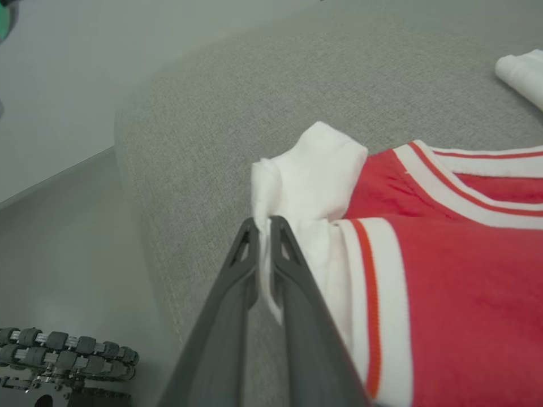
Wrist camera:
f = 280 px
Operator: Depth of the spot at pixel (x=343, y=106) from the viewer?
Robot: About 23.3 centimetres from the camera.
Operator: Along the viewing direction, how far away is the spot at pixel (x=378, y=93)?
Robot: It's 23.8 centimetres away.
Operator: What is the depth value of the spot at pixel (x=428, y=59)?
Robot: I'd say 26.4 centimetres.
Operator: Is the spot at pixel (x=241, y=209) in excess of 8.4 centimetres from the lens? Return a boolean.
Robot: True
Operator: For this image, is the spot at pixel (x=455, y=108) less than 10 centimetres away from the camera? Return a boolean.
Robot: False
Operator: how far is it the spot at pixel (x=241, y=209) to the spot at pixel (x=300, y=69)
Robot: Around 17.4 centimetres, point to point.
